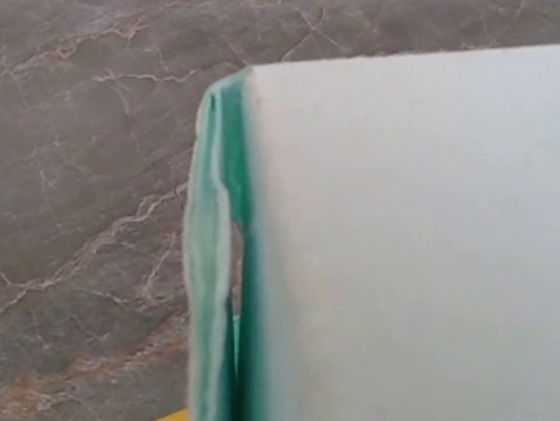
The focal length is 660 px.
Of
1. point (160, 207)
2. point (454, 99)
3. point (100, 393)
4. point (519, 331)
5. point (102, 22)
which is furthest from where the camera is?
point (102, 22)

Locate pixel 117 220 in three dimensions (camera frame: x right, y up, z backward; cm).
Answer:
(-5.0, -0.3, -19.9)

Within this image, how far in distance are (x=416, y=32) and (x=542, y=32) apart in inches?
2.05

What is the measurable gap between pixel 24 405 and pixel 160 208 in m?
0.069

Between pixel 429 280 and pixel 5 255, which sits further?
pixel 5 255

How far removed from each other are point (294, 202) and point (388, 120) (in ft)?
0.073

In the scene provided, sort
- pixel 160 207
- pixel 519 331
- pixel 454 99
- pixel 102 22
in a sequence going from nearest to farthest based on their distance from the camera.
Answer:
pixel 519 331 < pixel 454 99 < pixel 160 207 < pixel 102 22

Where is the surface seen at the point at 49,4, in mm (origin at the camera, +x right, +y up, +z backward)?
(-85, 76, -233)

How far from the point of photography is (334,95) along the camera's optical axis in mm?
101

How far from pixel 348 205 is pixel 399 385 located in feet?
0.089

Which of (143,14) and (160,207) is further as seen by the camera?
(143,14)

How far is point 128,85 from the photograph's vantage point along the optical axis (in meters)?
0.222

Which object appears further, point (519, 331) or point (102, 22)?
point (102, 22)

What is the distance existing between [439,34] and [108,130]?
0.430 feet

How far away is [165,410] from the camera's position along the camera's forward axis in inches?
6.97

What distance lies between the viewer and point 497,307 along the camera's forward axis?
68 mm

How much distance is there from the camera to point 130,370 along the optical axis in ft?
0.592

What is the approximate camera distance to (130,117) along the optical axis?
21.7 cm

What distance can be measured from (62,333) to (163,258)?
36 millimetres

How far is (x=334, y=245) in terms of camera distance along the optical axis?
0.255 ft

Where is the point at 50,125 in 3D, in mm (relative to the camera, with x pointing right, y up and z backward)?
(-76, 28, -211)

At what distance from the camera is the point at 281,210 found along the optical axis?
0.083 metres

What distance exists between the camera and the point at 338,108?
9.8 cm
